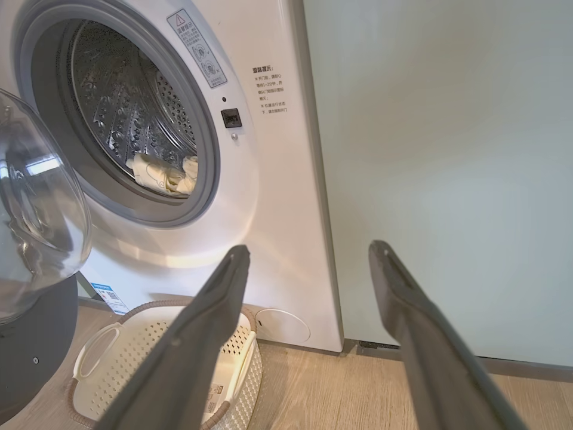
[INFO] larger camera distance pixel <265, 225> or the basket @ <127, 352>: the basket @ <127, 352>
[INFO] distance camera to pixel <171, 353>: 6.6 cm
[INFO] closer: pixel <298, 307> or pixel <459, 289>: pixel <459, 289>
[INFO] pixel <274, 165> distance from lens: 35.3 cm
